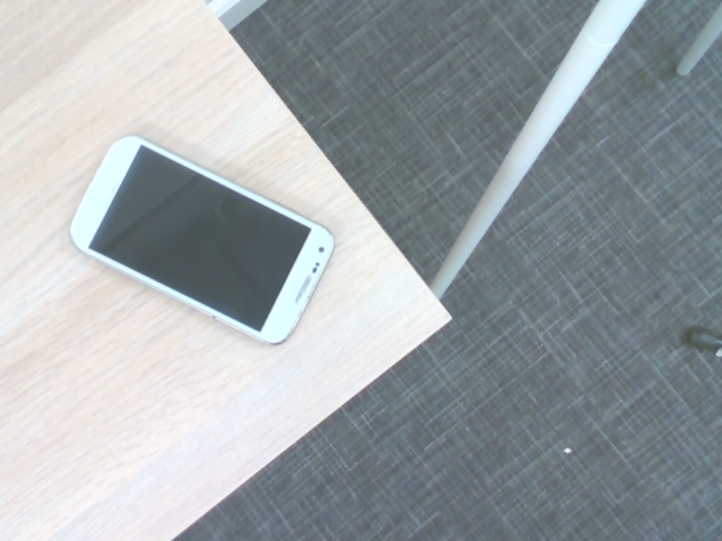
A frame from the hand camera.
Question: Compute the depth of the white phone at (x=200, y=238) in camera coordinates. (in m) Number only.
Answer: 0.432

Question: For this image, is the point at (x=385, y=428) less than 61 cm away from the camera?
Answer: no

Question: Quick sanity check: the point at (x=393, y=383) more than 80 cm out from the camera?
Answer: yes

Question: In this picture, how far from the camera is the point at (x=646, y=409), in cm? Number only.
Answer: 114.8

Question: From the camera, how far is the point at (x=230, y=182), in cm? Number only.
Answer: 43.4

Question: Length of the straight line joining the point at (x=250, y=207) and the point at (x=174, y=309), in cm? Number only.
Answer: 6.7

